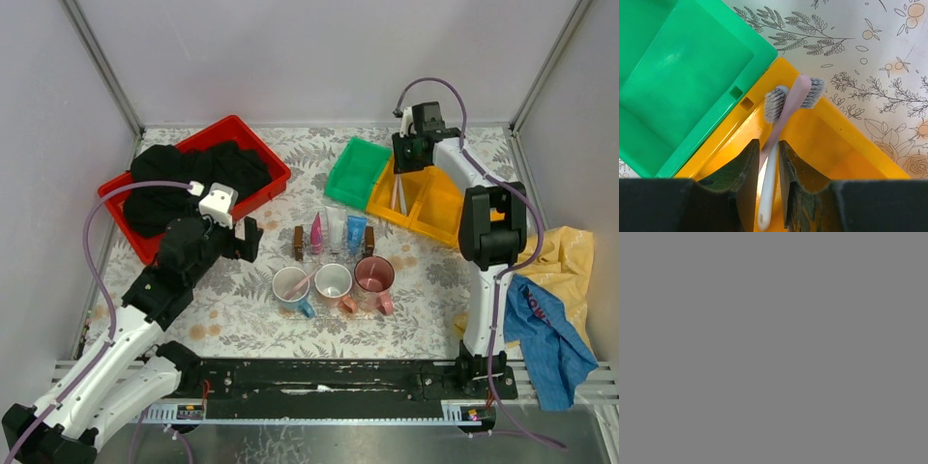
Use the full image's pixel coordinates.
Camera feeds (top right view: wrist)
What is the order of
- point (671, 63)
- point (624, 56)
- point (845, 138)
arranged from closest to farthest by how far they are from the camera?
point (845, 138) → point (624, 56) → point (671, 63)

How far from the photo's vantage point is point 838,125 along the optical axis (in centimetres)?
12.7

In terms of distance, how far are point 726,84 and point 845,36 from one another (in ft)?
0.393

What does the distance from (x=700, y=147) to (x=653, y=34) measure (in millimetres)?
130

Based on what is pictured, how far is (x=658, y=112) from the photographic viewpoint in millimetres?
219

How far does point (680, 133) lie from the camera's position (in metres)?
0.221

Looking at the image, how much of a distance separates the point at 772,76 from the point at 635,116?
180mm

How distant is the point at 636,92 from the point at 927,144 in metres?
0.298

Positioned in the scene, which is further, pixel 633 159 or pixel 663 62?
pixel 663 62

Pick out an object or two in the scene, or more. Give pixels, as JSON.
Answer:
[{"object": "white toothbrush", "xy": [769, 183]}]

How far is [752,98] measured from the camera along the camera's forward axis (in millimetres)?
127

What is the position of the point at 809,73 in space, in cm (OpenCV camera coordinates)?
(3.4, -4.0, 19.8)

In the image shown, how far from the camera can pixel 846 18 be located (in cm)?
18.5

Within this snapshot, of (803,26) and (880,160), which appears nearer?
(880,160)

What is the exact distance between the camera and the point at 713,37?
19.6 cm

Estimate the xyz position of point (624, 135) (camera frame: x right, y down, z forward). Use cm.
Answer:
(-14.4, 1.9, 19.7)

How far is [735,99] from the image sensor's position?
0.422 ft

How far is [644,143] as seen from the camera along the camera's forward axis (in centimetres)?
20.6
